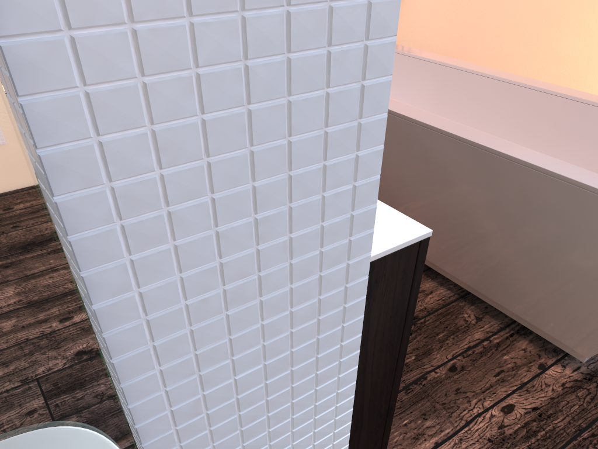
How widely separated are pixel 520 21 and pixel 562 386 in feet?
9.82

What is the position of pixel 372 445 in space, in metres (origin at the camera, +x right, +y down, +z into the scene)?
(0.17, 0.46, 1.18)

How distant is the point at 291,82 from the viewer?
0.22 m

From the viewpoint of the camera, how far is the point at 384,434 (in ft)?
3.89

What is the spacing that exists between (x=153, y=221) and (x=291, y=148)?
0.07 m

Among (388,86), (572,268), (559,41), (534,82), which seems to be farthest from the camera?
(559,41)

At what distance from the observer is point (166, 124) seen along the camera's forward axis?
0.20 meters

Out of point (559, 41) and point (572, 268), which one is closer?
point (572, 268)

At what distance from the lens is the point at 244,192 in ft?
0.77

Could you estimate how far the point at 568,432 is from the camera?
5.07 feet

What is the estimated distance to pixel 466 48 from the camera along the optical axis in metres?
4.15

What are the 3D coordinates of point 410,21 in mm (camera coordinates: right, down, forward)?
(973, -1957, 4527)

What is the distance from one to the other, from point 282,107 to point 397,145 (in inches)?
70.8

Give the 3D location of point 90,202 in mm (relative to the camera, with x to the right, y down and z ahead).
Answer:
(-79, -16, 195)

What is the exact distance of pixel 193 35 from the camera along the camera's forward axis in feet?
0.61

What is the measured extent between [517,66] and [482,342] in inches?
110

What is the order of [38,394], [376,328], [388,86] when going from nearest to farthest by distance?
[38,394]
[388,86]
[376,328]

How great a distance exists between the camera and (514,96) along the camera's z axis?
88.8 inches

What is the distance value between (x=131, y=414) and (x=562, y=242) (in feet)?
5.02

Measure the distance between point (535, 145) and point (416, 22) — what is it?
269 cm

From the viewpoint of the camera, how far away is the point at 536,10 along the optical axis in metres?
3.60

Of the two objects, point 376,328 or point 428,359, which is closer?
point 376,328

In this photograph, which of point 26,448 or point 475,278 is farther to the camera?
point 475,278
